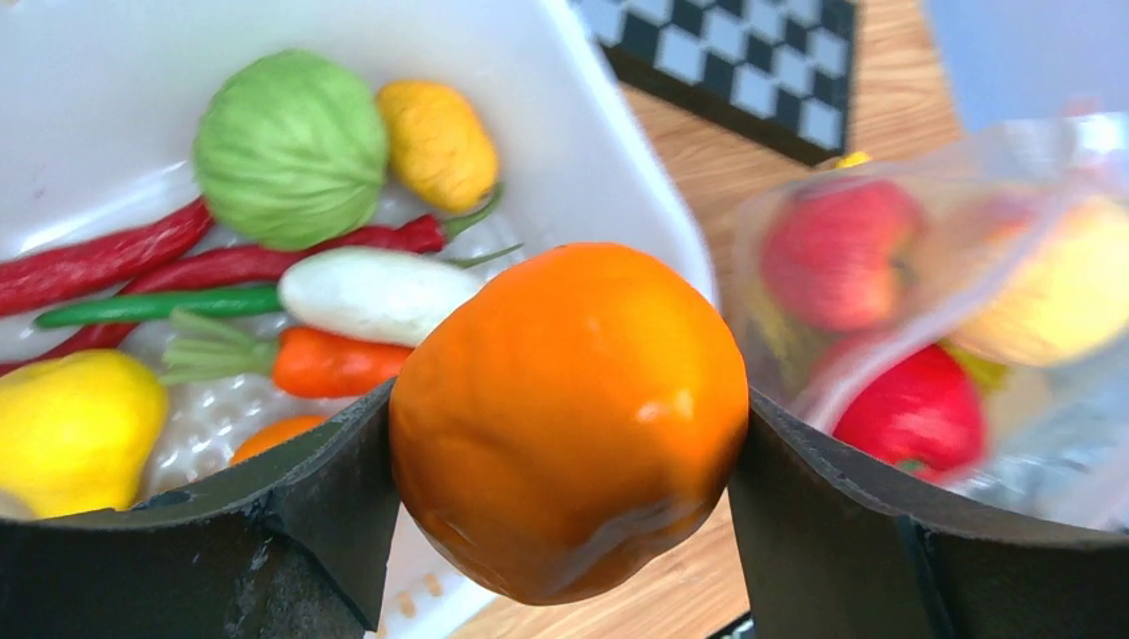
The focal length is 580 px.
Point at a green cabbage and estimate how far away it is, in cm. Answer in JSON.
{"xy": [292, 139], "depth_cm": 26.1}
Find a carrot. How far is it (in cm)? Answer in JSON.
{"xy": [318, 365], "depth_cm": 30.7}
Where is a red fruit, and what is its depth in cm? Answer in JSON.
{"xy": [848, 222], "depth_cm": 26.7}
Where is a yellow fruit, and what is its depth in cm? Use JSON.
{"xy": [84, 400], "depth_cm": 24.8}
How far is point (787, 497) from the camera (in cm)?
10.3
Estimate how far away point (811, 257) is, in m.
0.275
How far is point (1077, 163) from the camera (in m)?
0.186
